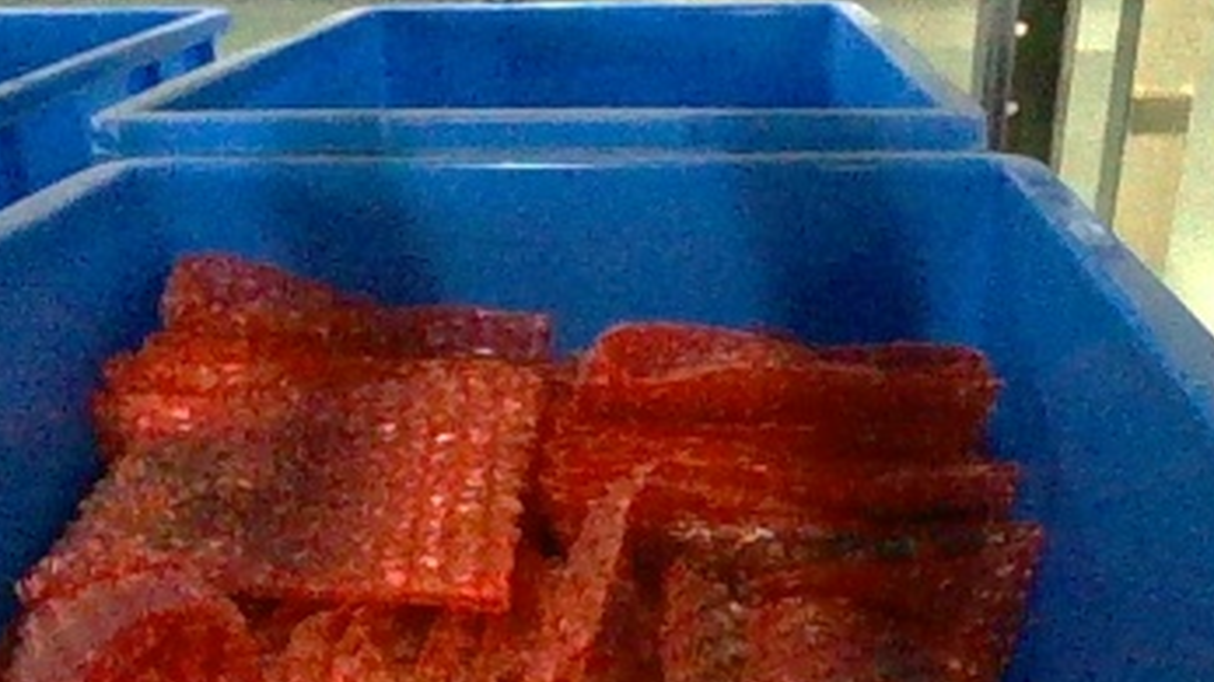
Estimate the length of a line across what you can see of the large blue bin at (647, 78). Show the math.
Actual span: about 34.9 cm
Edges: (183, 78), (942, 78)
Span in pixels = 942 - 183 = 759 px
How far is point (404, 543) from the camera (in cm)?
38.2
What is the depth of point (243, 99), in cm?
67.5
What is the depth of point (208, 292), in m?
0.48
